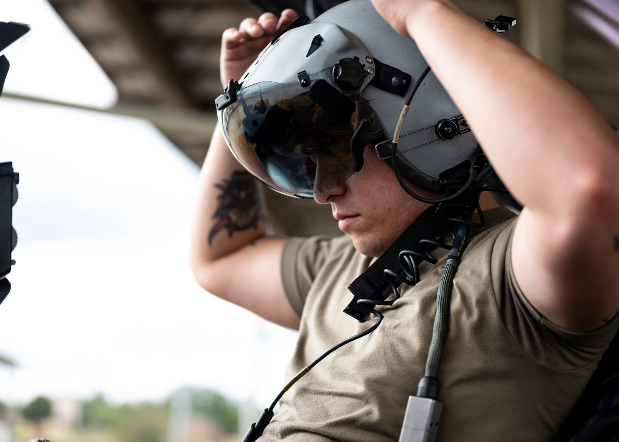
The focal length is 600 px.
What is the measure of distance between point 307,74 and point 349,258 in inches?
20.1

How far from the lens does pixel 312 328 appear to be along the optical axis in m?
1.22

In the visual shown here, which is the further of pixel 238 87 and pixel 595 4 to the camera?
pixel 595 4

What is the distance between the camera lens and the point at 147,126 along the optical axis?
772 cm

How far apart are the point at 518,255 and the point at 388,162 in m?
0.34

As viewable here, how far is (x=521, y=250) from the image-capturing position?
78 cm

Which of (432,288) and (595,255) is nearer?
(595,255)

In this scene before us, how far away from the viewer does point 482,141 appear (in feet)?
2.37

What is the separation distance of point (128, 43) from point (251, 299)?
5.33 m

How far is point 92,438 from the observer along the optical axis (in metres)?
19.5

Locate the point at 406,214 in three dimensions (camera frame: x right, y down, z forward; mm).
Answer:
(182, -12, 1139)

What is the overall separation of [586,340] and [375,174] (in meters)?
0.45

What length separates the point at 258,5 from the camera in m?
1.73

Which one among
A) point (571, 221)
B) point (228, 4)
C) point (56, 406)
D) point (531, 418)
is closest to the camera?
point (571, 221)

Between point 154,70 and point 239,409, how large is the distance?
16.3 m

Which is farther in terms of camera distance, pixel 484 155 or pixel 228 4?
pixel 228 4

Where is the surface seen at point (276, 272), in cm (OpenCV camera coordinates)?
(-8, 13, 149)

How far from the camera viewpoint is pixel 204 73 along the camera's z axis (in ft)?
22.8

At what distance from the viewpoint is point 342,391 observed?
3.21 ft

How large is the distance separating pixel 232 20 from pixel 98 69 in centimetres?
176

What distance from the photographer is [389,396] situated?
3.03 feet

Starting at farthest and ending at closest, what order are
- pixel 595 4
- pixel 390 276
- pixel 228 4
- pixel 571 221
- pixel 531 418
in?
pixel 228 4 → pixel 595 4 → pixel 390 276 → pixel 531 418 → pixel 571 221

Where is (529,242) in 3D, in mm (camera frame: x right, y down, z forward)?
(269, 26, 738)
